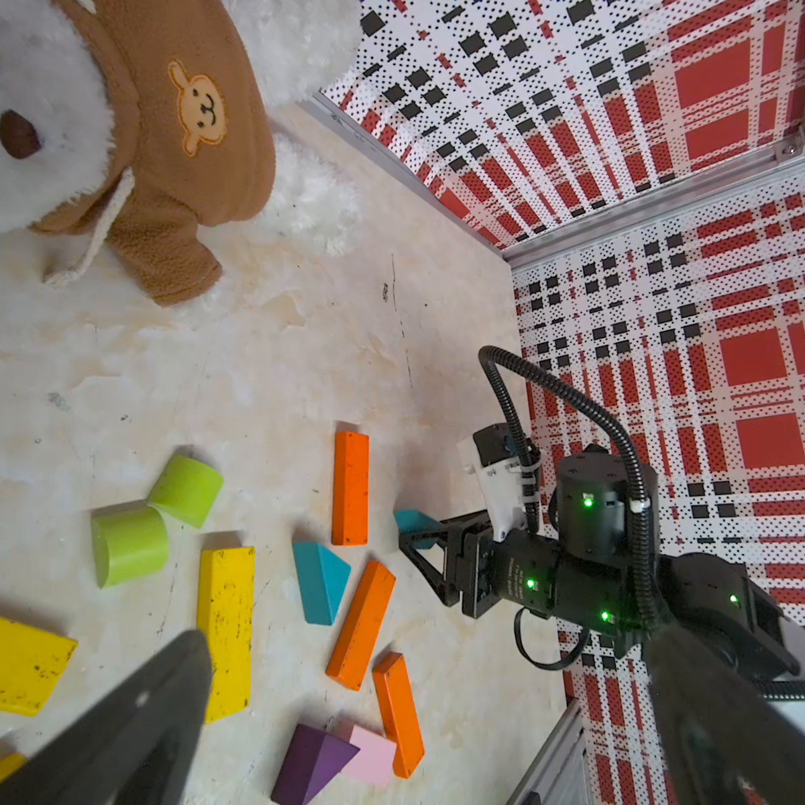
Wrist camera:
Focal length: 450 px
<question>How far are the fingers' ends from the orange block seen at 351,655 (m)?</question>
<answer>0.297m</answer>
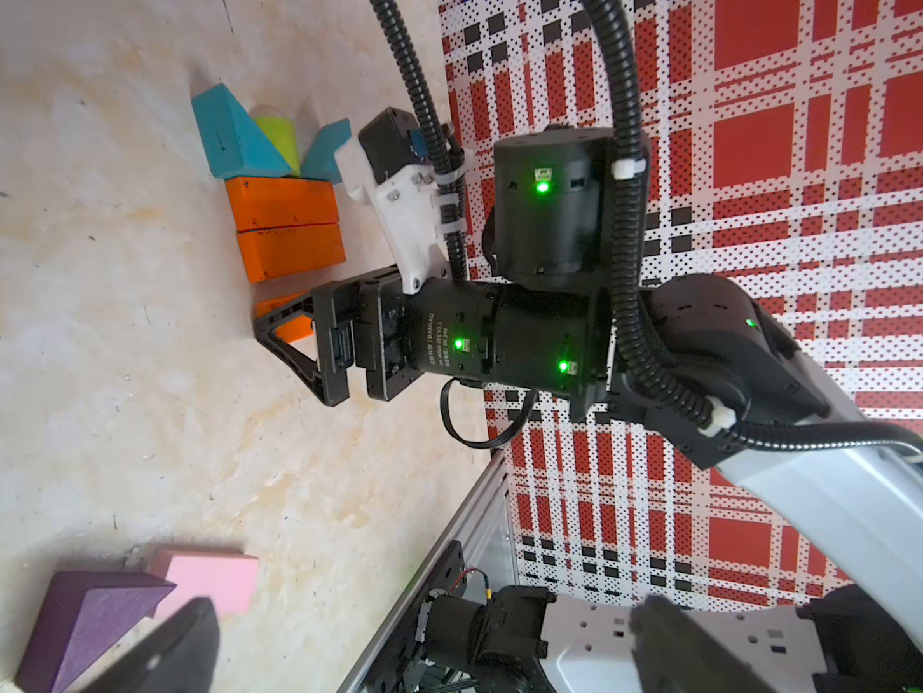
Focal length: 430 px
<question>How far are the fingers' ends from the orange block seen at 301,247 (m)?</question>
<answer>0.260m</answer>
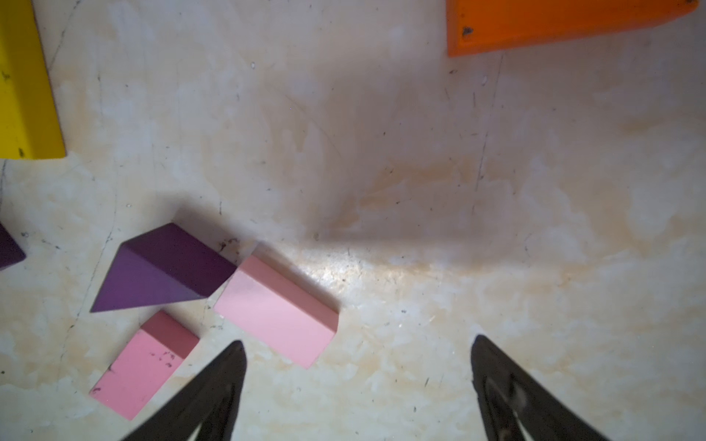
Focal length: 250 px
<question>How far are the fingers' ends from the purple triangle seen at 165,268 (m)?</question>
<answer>0.092m</answer>
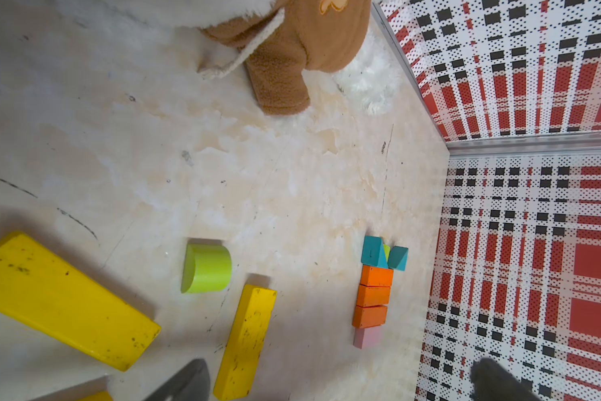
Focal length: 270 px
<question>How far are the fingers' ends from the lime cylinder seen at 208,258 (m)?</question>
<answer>0.148m</answer>
